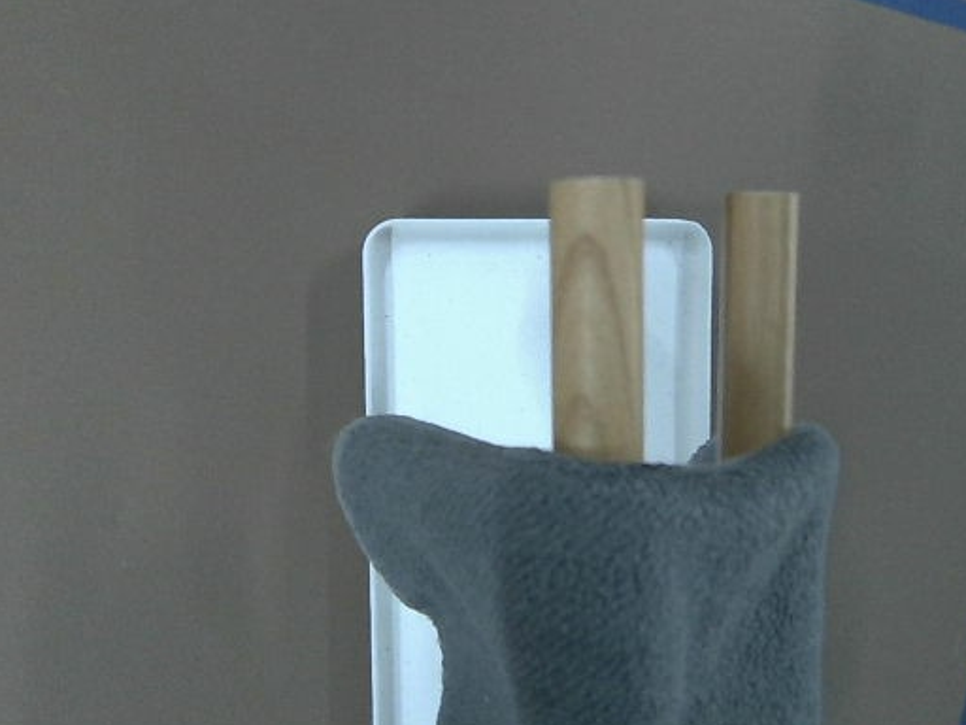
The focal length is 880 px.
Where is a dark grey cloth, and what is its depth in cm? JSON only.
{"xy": [625, 610], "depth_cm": 11.9}
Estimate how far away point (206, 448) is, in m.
0.265
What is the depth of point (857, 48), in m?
0.292
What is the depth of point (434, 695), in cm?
28.3
